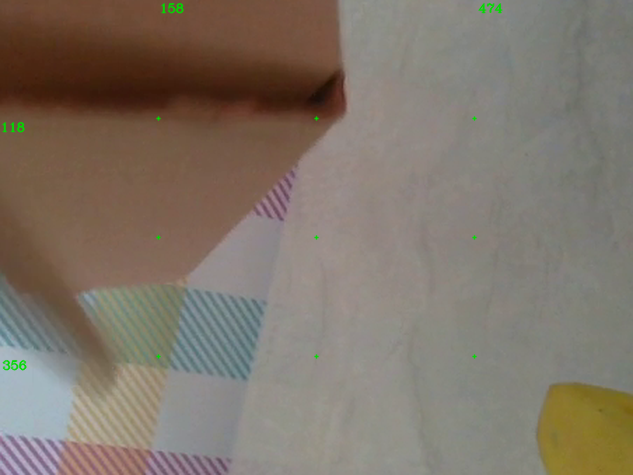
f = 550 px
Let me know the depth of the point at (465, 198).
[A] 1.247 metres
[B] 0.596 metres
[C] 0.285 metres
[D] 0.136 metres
[C]
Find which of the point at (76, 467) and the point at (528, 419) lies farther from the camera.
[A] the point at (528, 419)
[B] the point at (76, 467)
[B]
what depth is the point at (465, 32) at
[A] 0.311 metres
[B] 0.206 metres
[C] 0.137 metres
[A]
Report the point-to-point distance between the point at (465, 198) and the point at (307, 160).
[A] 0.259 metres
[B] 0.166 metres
[A]
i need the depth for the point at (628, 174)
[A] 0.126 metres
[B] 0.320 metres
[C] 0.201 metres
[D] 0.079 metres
[C]
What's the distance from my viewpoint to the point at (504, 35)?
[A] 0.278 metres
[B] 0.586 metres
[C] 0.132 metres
[A]
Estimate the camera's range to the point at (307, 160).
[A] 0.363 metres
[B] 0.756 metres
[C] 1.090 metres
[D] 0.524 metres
[D]
